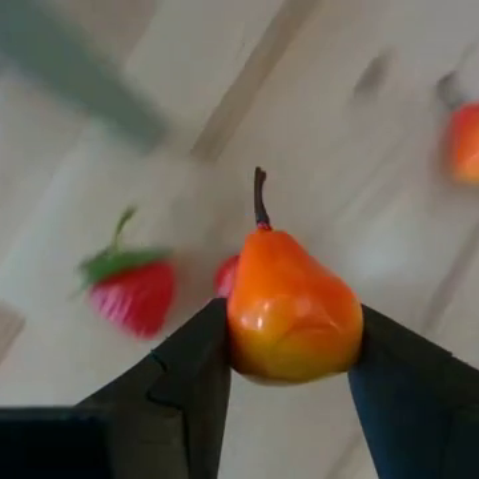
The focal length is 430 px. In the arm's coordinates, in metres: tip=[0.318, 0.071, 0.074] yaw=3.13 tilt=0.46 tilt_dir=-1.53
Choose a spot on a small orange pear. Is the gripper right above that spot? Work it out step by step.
Small orange pear: pixel (293, 316)
Where the gripper would land: (288, 318)
Gap right in the picture ≈ -0.001 m
Gap up in the picture ≈ 0.003 m
Picture right, in the arm's axes = (cos(yaw), sin(yaw)) = (cos(3.13), sin(3.13)) = (-1.000, 0.012)
Picture up, in the arm's axes = (-sin(yaw), cos(yaw)) = (-0.012, -1.000)
Move = gap right * picture right + gap up * picture up = -0.001 * (-1.000, 0.012) + 0.003 * (-0.012, -1.000) = (0.001, -0.003) m
Target = tip + move = (0.318, 0.071) + (0.001, -0.003) = (0.319, 0.068) m
Distance to move = sqrt(0.001^2 + (-0.003)^2) = 0.003 m
Lined up (within 0.02 m)? 0.003 < 0.02, so yes
